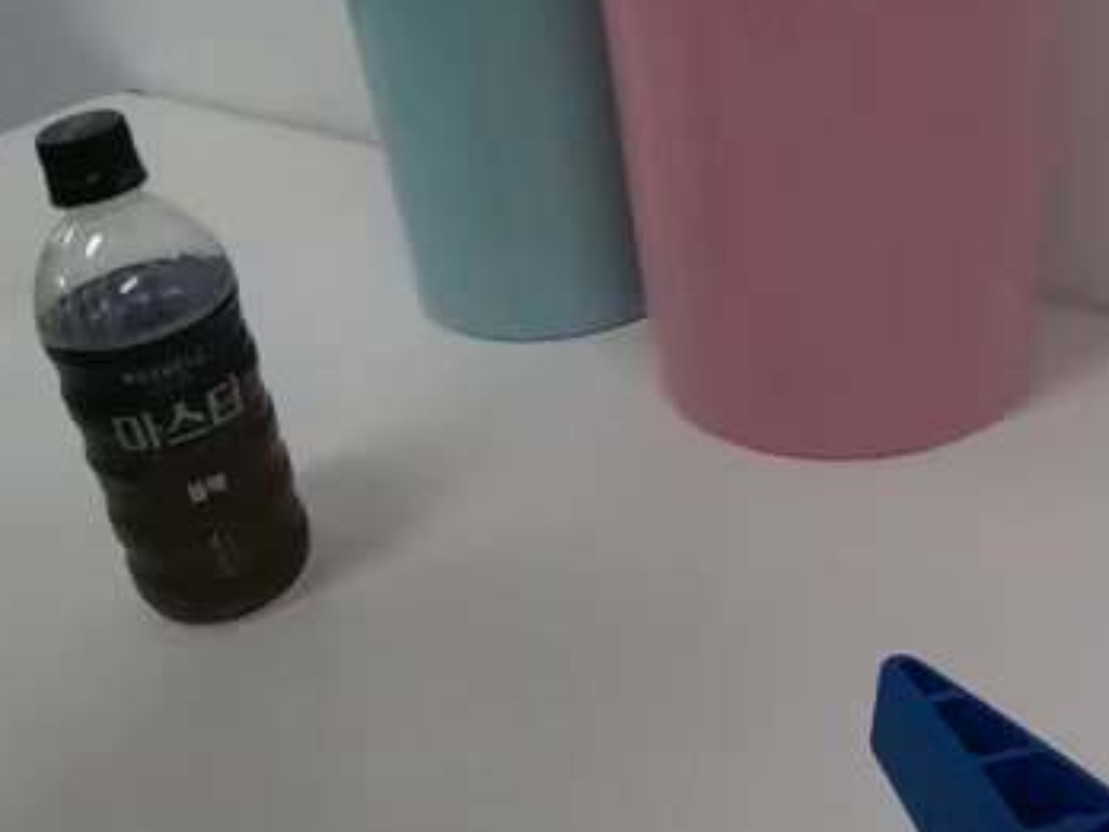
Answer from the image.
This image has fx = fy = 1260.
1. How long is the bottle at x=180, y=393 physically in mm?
approximately 186 mm
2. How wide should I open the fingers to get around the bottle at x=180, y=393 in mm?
approximately 66 mm
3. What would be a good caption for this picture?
A dark drink waits on a white table beside two pastel containers.
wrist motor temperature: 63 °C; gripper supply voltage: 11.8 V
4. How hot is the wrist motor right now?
The wrist motor is at 63 °C.
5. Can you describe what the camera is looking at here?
A clear plastic bottle of dark liquid with a black cap and Korean lettering stands on a plain white surface. Behind it and to the right are two smooth containers, one light teal and one pink. A blue gripper finger pokes in at the lower right corner.
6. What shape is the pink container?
Roughly cylindrical, tapering slightly towards the base
